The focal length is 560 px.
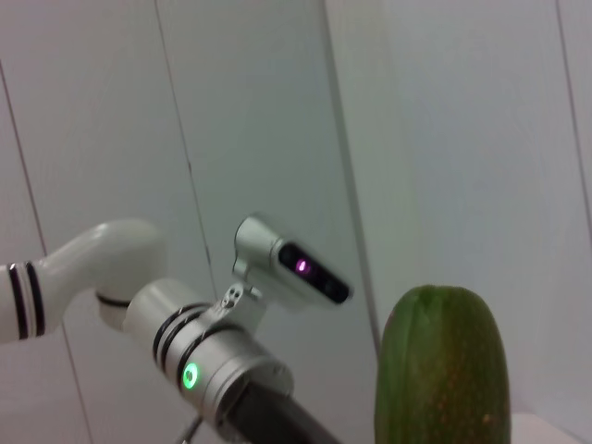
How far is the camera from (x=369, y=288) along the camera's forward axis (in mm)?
1304

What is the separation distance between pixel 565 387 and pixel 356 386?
0.76m

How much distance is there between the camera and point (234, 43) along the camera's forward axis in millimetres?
1218

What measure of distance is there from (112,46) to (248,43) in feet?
0.95

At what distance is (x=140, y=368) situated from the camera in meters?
1.35

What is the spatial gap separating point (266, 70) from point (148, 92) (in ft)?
0.86

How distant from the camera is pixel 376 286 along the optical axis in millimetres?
1228

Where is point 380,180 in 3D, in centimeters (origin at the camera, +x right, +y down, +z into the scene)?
(14.8, -8.1, 105.7)

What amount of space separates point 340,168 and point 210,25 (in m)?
0.42

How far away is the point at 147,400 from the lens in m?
1.36

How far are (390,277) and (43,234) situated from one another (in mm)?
775

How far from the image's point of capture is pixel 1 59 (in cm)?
120.9

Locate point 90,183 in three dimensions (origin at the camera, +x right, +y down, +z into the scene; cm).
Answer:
(-47.1, -8.9, 125.2)

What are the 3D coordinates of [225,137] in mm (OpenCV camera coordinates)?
(-171, -192, 1246)

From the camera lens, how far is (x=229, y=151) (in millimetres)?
1251

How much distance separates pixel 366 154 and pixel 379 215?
0.405 feet

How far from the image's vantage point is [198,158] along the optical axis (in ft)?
4.11

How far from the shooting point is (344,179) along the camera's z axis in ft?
4.17
